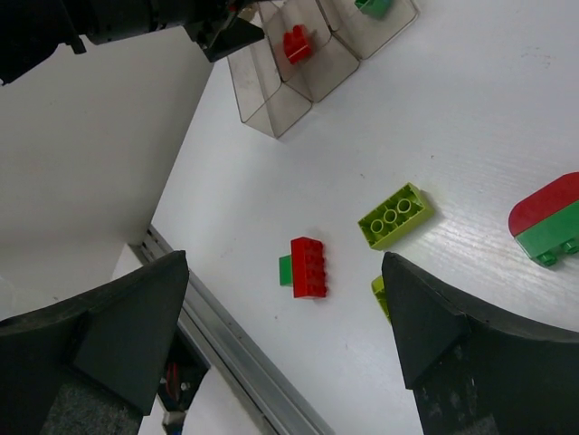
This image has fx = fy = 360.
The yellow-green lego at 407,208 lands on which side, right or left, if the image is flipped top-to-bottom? right
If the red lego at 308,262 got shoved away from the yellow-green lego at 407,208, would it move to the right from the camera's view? no
